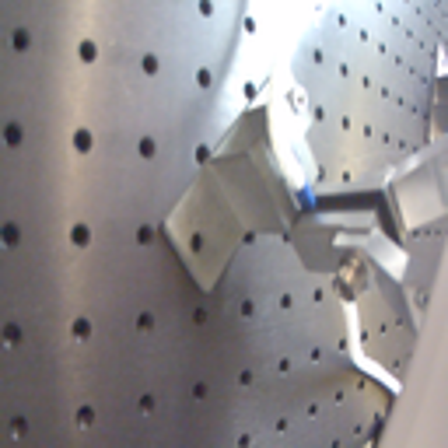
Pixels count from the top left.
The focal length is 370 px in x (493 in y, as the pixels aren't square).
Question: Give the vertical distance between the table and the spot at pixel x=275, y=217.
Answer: 2.5 centimetres

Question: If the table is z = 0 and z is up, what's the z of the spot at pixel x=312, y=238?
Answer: 3.9 centimetres

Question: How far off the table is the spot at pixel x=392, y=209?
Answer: 6.6 centimetres

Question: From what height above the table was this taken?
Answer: 12.3 centimetres

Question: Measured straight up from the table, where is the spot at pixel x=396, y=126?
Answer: 0.0 centimetres

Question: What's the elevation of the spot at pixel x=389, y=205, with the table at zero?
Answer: 6.6 centimetres

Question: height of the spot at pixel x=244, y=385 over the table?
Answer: 0.0 centimetres

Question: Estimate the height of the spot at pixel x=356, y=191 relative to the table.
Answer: 5.4 centimetres

